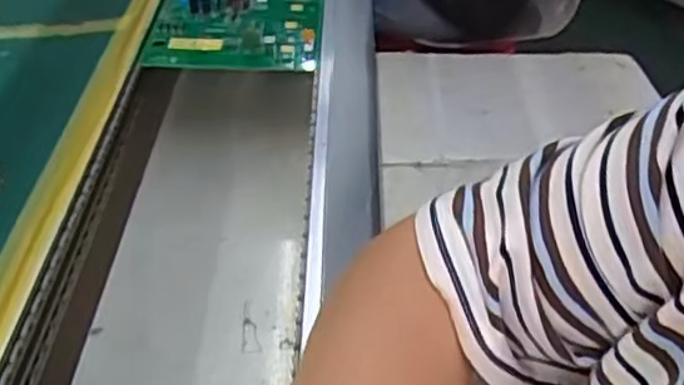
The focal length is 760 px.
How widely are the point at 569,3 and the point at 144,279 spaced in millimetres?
1055

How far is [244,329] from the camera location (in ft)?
1.860

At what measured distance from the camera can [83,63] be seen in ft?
2.277

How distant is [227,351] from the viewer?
1.800 feet

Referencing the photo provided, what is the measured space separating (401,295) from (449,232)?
0.116 feet

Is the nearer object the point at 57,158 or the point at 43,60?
the point at 57,158

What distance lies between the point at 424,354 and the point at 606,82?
0.927 m

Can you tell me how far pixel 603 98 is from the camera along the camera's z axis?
3.702 ft

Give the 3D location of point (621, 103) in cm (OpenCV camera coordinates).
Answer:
(40.4, -12.8, 112.4)

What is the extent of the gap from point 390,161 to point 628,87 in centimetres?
42.8

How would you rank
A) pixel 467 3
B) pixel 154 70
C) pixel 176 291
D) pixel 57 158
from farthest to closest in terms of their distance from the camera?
pixel 467 3 > pixel 154 70 > pixel 176 291 > pixel 57 158

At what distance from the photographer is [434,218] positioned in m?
0.356

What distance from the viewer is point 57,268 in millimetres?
476

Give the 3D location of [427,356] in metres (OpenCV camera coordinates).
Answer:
(0.037, 0.071, 0.327)

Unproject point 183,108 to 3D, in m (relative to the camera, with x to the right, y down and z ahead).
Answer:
(-0.146, -0.077, 0.695)

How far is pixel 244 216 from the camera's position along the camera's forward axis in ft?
2.229

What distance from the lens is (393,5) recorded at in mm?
1254

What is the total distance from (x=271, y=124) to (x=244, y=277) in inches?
6.84

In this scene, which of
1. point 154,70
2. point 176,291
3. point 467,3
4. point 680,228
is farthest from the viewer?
point 467,3

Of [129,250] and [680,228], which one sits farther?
[129,250]

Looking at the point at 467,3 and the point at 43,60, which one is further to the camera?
the point at 467,3

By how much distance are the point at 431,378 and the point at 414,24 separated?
3.412 ft

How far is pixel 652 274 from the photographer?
285 mm
